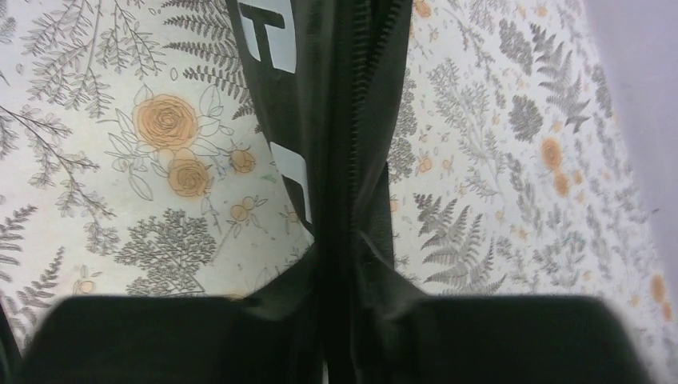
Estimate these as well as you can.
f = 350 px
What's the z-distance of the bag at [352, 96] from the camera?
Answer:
Approx. 90 mm.
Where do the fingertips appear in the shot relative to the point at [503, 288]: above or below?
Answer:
Above.
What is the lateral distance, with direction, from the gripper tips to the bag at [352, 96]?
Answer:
4 mm right.
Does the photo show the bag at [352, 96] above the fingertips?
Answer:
Yes.
